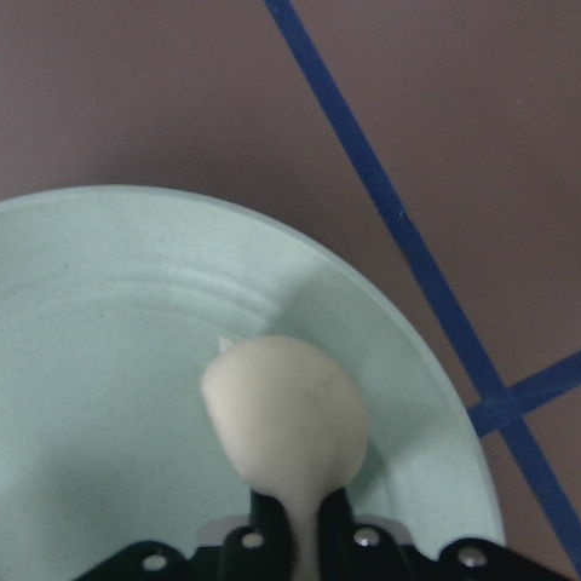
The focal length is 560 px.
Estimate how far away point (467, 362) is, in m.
0.186
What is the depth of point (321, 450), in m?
0.140
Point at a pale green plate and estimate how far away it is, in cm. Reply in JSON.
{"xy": [40, 333], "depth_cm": 16.7}
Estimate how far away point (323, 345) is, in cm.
16.9
